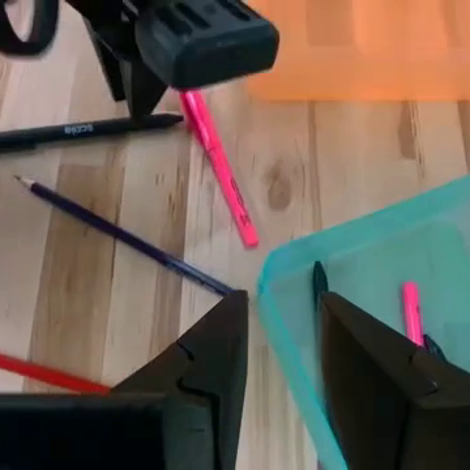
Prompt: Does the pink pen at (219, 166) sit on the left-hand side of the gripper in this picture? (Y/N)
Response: Y

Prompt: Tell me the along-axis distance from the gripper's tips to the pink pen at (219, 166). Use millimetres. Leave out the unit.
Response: 204

